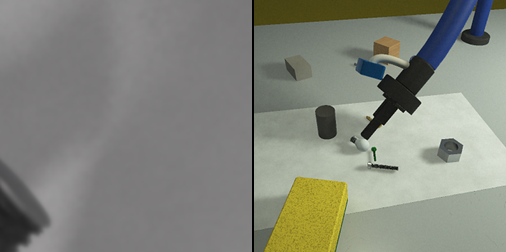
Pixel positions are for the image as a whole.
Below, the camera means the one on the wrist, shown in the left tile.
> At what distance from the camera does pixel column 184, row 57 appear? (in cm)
12.5 centimetres
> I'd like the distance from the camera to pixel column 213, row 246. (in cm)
11.4 centimetres
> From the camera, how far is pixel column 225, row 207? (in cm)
11.6 centimetres
